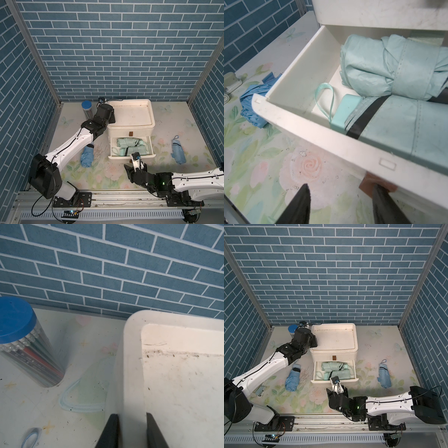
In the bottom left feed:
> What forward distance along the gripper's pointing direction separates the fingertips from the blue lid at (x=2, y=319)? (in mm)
around 99 millimeters
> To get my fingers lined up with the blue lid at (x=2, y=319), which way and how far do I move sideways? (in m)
0.168 meters to the left
